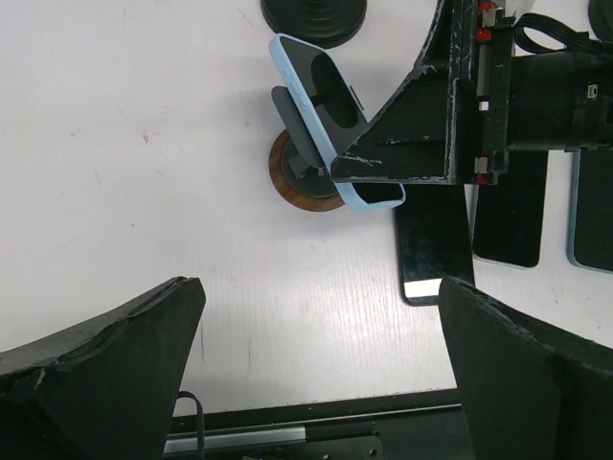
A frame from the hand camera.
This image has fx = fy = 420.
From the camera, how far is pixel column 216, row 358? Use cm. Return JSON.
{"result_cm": 36.1}
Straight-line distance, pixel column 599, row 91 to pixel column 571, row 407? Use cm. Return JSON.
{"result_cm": 19.1}
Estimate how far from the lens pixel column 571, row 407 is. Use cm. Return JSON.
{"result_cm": 6.8}
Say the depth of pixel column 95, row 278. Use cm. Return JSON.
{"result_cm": 37.1}
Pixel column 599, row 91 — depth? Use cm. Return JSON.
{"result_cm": 19.8}
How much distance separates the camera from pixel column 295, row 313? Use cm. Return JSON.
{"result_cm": 37.1}
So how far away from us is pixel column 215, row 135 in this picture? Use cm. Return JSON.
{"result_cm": 40.2}
